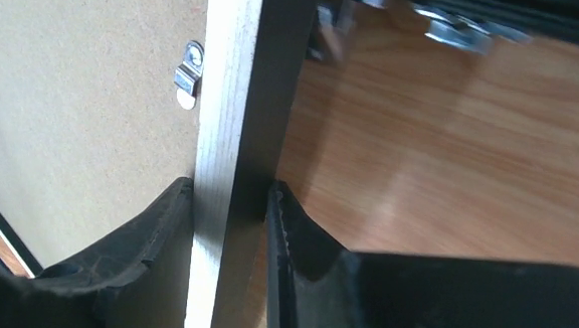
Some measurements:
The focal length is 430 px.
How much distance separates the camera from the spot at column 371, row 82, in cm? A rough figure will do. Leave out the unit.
17
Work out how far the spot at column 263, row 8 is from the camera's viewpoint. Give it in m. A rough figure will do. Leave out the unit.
0.09
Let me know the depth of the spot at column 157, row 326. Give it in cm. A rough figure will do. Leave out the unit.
9
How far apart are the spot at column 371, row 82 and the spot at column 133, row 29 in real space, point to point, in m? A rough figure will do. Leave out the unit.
0.09
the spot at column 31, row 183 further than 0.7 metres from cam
nope
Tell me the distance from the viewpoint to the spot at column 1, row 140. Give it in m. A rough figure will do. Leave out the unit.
0.29
